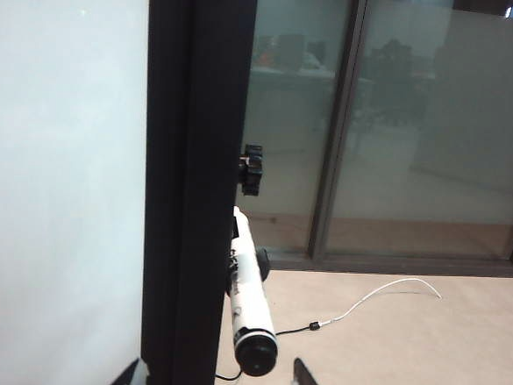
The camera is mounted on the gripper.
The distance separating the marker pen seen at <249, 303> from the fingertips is 2 inches.
